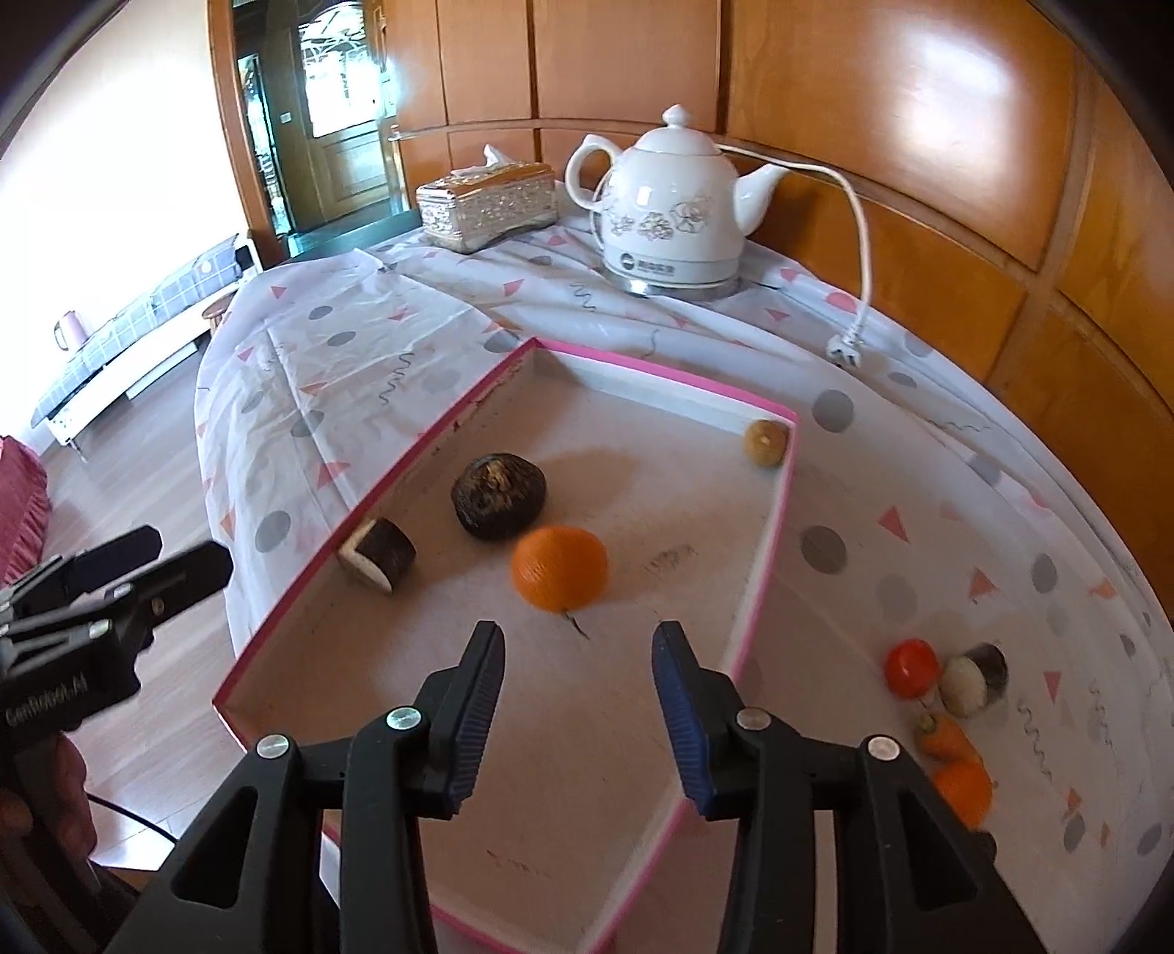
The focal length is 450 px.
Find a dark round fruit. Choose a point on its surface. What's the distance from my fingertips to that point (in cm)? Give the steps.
Where the fingertips would meet: at (580, 636), depth ≈ 12.9 cm
Dark round fruit: at (499, 494), depth ≈ 21.4 cm
Ahead = object depth - fingertip depth = 21.4 - 12.9 = 8.5 cm
Right of the fingertips ≈ -3.8 cm
Down from the fingertips ≈ -4.5 cm
Total distance = √(ahead² + right² + down²) = √(8.5² + (-3.8)² + (-4.5)²) = 10.3 cm
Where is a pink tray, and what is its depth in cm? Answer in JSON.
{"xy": [569, 820], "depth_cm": 14.5}
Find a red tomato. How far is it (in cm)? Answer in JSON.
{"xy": [910, 667], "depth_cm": 16.1}
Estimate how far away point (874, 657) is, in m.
0.183
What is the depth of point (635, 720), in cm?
17.0
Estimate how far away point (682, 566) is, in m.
0.214
